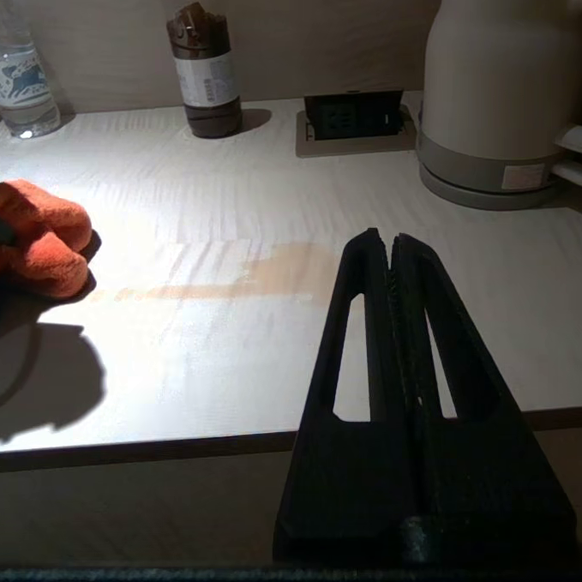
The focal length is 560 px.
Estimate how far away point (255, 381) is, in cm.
34.3
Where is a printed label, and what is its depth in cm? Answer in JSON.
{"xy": [207, 86], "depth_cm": 59.5}
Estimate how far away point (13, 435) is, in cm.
31.7
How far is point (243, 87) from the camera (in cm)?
70.7
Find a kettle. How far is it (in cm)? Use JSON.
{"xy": [513, 27], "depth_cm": 40.2}
